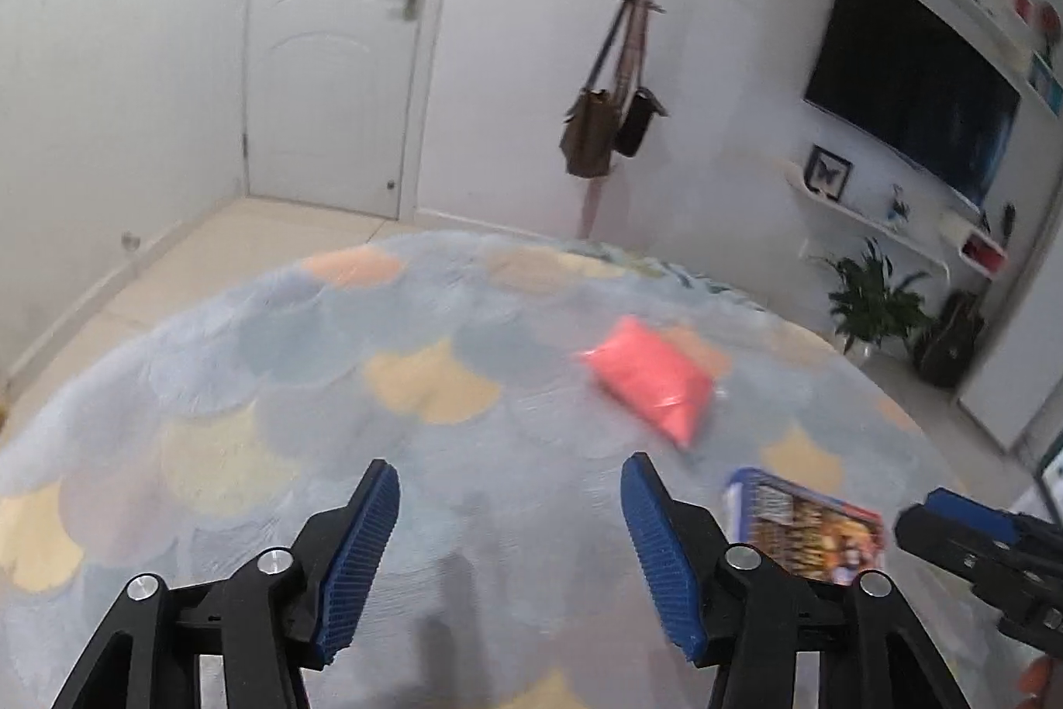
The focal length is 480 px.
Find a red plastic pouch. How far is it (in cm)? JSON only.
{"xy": [656, 382], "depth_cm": 21.3}
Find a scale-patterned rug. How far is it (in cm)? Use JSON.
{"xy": [435, 378], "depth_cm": 21.5}
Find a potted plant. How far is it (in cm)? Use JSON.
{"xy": [873, 301], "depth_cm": 140.0}
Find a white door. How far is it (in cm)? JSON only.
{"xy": [342, 29], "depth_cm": 140.6}
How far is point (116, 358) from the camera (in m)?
0.18
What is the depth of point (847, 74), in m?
1.14
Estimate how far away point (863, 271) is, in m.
1.46
